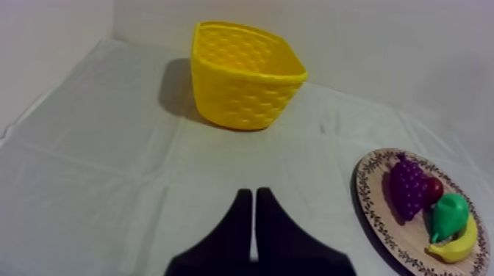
0.4 metres of clearance, enough for the basket? (Y/N)
Y.

Quick one: depth of the basket? Roughly is fine. Reply in plain English.
The depth of the basket is 0.40 metres.

How distant is the small red fruit near column 434, row 190 from the basket near column 249, row 75? Roughly is fine. Reply in plain English.
Going straight from the basket near column 249, row 75 to the small red fruit near column 434, row 190 covers 0.37 metres.

